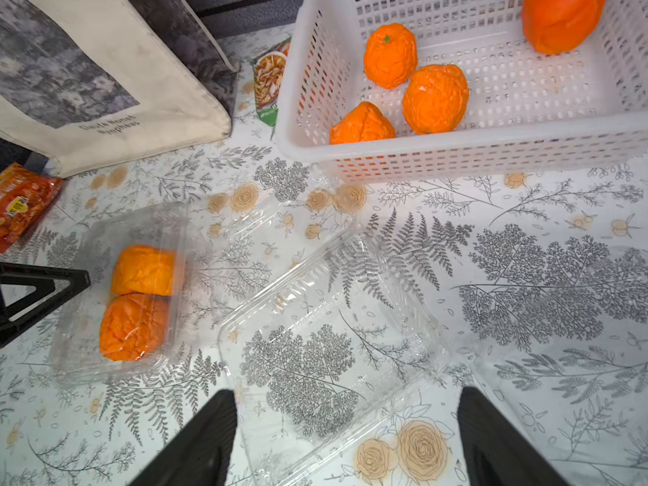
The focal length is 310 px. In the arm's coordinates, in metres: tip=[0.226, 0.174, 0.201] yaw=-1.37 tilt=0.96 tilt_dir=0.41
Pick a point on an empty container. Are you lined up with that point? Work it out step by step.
Empty container: at (327, 334)
Where the gripper would land, going straight down: (407, 399)
Gap right in the picture ≈ -0.073 m
Gap up in the picture ≈ 0.053 m
Picture right, in the arm's axes = (cos(yaw), sin(yaw)) = (cos(-1.37), sin(-1.37)) = (0.199, -0.980)
Picture up, in the arm's axes = (-sin(yaw), cos(yaw)) = (0.980, 0.199)
Move = gap right · picture right + gap up · picture up = -0.073 · (0.199, -0.980) + 0.053 · (0.980, 0.199) = (0.037, 0.082) m
Goal = tip + move = (0.226, 0.174) + (0.037, 0.082) = (0.263, 0.256) m
Length of the move = √(0.037² + 0.082²) = 0.090 m
Lined up (within 0.02 m)? 0.090 ≥ 0.02, so no
